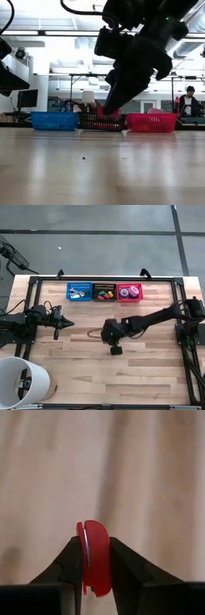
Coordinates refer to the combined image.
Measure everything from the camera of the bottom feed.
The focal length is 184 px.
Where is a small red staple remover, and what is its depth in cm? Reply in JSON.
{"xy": [94, 556], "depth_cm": 9.6}
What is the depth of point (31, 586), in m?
0.036
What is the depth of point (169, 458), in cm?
17.1
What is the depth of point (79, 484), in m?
0.166
